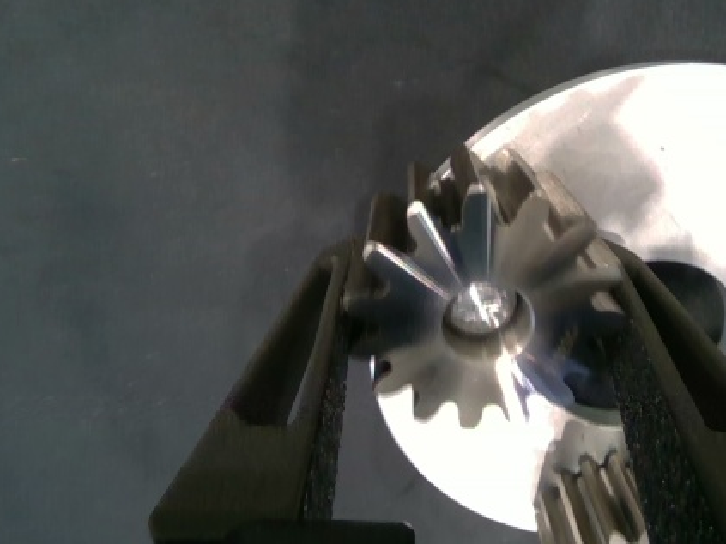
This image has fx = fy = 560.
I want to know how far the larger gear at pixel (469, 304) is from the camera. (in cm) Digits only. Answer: 9.8
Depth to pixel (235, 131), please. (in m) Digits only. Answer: 0.124
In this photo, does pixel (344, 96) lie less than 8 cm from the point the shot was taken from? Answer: No.
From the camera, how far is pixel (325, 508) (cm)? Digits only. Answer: 8.4
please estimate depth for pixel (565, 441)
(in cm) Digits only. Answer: 14.9
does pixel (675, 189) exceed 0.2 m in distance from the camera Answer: No.
